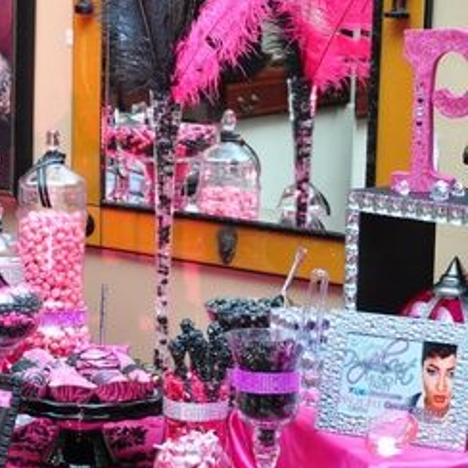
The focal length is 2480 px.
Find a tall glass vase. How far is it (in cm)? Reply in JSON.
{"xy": [163, 213], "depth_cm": 458.3}
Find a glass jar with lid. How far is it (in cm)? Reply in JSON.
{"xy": [54, 248], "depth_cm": 456.5}
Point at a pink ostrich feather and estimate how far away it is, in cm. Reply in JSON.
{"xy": [233, 22], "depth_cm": 498.3}
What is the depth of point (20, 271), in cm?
447.2
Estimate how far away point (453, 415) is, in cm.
381.0
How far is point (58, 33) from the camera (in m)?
5.42
